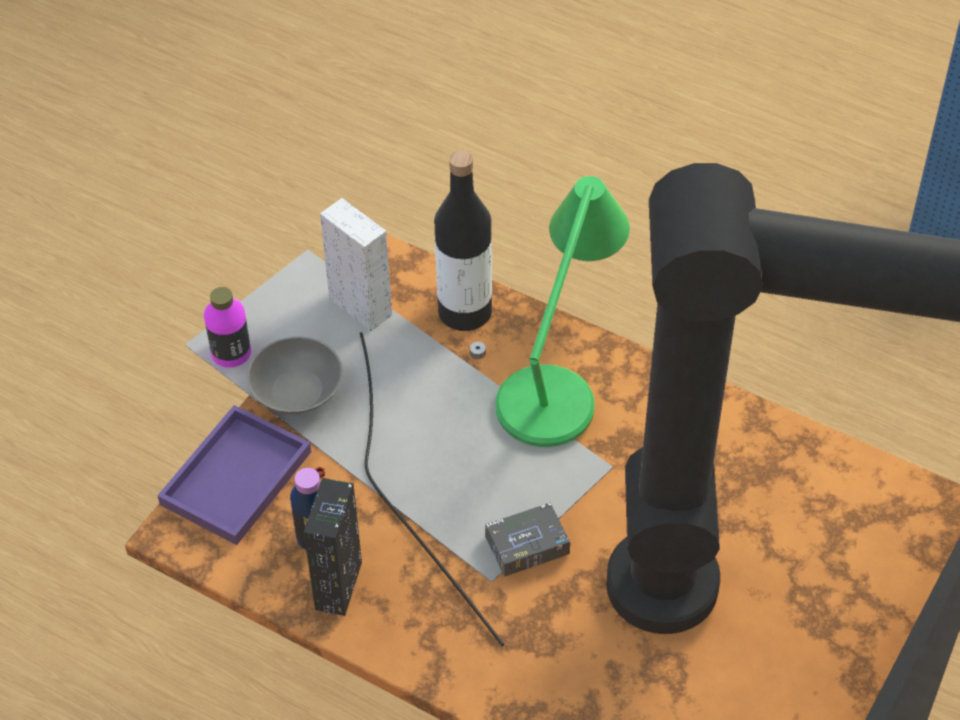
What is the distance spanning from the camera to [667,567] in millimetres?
2274

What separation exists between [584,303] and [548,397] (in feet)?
3.70

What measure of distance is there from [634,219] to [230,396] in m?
0.88

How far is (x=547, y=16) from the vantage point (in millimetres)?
4200

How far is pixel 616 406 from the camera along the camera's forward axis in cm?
259.4

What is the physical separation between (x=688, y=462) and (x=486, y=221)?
547 millimetres

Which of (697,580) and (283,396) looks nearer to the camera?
(697,580)

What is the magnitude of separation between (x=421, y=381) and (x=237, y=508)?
31.2 cm

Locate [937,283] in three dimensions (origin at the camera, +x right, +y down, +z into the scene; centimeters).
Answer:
(45.1, -7.5, 190.2)

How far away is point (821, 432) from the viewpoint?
2563 mm

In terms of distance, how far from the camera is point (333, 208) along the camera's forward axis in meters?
2.58

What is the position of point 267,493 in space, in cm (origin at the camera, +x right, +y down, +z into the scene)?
(-27.4, 17.2, 248.5)

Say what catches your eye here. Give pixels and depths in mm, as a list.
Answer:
- box (527, 539): 2424 mm

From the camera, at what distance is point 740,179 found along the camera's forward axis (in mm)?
1910

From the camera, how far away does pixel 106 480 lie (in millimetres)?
3445

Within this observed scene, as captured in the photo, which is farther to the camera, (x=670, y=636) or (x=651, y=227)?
(x=670, y=636)

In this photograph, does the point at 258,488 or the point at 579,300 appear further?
the point at 579,300

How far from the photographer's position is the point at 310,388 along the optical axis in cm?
261.0
